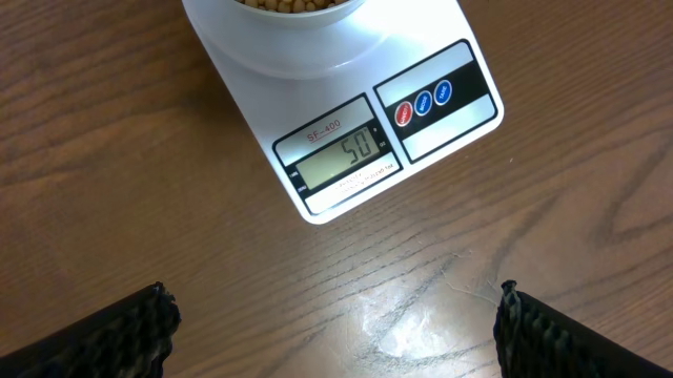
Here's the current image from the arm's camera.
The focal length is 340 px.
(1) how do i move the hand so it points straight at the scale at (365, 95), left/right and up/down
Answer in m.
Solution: 0.017 to the right and 0.032 up
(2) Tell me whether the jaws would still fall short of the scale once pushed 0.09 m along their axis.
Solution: yes
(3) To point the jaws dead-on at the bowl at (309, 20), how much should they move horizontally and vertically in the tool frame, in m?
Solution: 0.015 to the left and 0.074 up
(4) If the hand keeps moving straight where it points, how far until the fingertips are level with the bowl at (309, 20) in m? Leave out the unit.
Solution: 0.122
